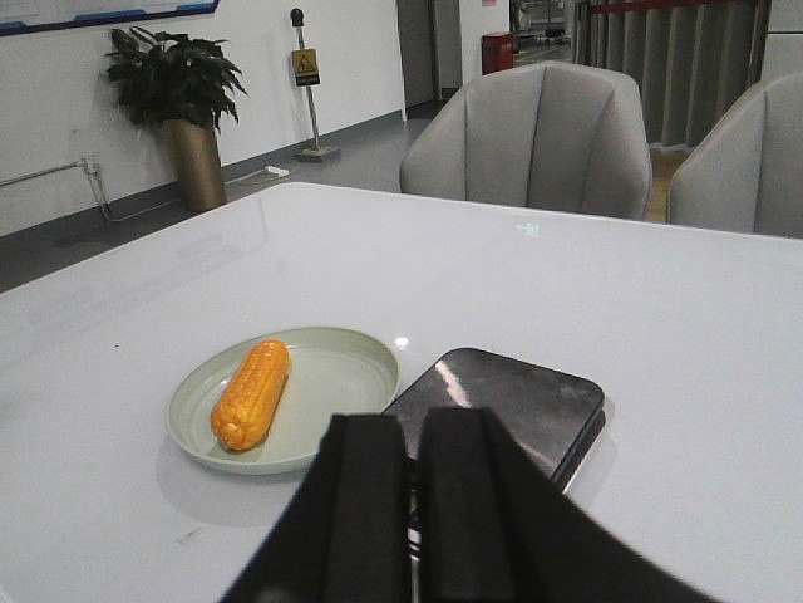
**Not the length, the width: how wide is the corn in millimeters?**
46 mm

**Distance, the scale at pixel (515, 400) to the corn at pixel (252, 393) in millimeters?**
205 mm

